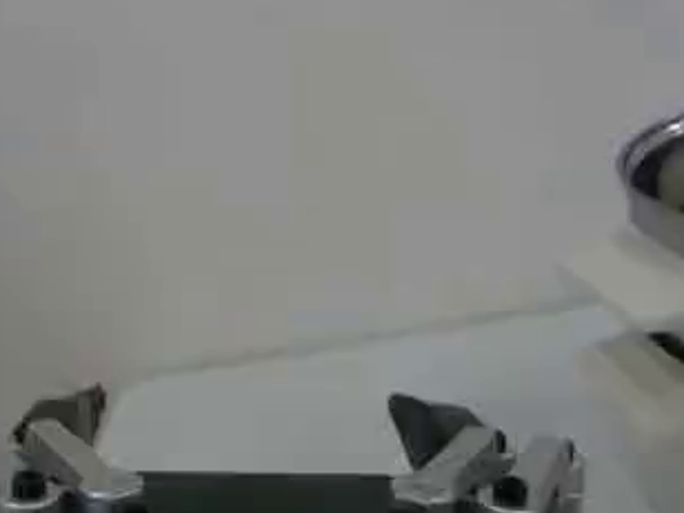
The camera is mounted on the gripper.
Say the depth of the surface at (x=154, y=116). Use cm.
About 65.9cm.
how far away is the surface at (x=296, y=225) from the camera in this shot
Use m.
I'd say 0.702m.
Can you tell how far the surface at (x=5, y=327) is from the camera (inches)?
Close to 29.0in.
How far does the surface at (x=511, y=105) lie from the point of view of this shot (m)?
It's 0.667m away.
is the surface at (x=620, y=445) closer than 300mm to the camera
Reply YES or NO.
NO
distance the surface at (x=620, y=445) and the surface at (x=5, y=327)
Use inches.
Around 22.8in, point to point.
